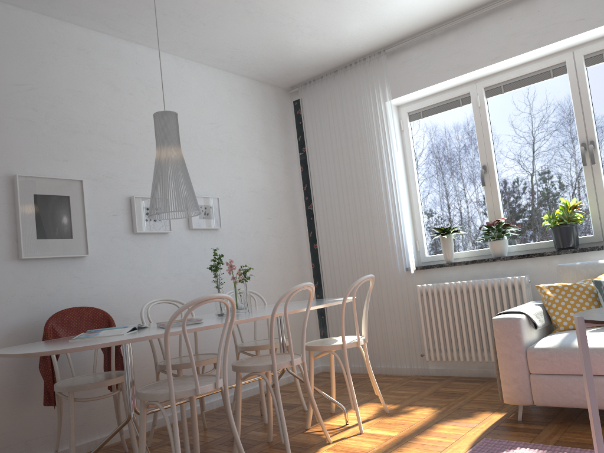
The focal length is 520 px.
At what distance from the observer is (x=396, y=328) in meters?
4.62

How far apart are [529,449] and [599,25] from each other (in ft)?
9.54

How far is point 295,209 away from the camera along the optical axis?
5286 mm

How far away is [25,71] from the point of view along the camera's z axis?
340 cm

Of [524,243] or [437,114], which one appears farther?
[437,114]

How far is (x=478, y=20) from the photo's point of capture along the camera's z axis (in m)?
4.19

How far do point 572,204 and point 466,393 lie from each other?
5.21 feet

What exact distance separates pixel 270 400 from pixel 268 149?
2.71 metres

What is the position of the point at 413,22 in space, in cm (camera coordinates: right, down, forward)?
(90, -174, 425)

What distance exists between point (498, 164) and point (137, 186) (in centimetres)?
291

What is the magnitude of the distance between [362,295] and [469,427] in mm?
1976

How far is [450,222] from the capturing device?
4.63 metres

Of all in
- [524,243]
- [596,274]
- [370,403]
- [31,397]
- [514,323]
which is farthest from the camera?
[524,243]

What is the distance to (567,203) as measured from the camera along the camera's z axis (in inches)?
151

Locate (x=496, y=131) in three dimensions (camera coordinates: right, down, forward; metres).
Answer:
(1.62, -0.87, 4.36)

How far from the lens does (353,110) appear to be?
191 inches

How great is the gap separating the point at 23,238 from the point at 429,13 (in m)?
3.37

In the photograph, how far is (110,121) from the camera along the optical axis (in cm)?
382

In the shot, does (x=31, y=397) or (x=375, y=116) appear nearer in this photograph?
(x=31, y=397)

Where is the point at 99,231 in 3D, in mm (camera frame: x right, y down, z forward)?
(-1406, -29, 3630)

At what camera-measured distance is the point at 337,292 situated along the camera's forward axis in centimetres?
501

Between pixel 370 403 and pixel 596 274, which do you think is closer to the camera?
pixel 596 274

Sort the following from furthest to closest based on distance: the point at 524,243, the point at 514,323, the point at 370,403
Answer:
the point at 524,243
the point at 370,403
the point at 514,323
